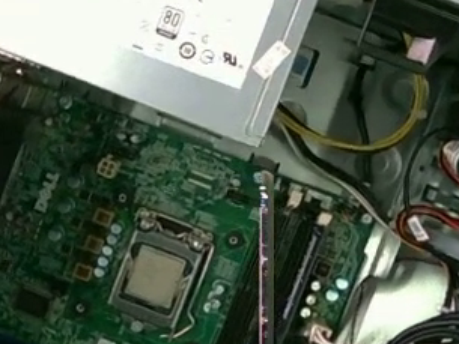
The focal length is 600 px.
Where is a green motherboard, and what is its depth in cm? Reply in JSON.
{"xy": [86, 323], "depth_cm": 37.7}
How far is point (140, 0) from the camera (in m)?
0.237
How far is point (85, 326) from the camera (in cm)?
37.7
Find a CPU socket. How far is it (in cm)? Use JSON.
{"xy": [166, 259], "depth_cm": 37.2}
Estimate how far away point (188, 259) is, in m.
0.372
